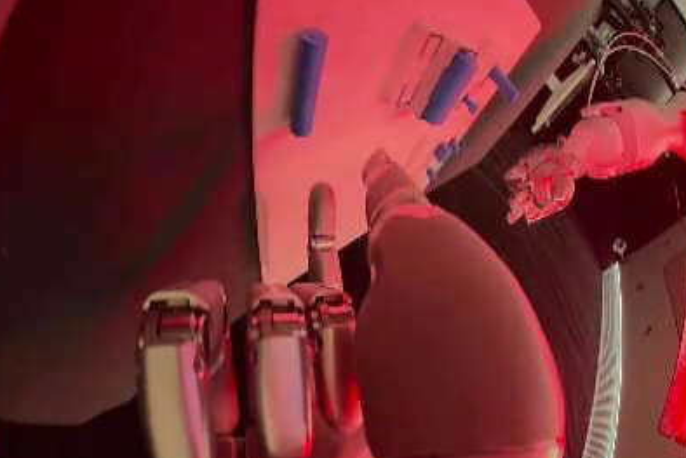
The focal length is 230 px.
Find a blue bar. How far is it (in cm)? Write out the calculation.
Position in the image: (309, 80)
Endpoints: (299, 136), (314, 29)
Size in pixels = sqrt((314 - 299)^2 + (136 - 29)^2) = 108 px
Physical size: about 5.3 cm
Depth = focal length * physical size / size in pixels = 230 * 5.3 / 108 = 11.3 cm
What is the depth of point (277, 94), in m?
0.119
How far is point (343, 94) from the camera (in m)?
0.154
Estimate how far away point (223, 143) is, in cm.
12.1
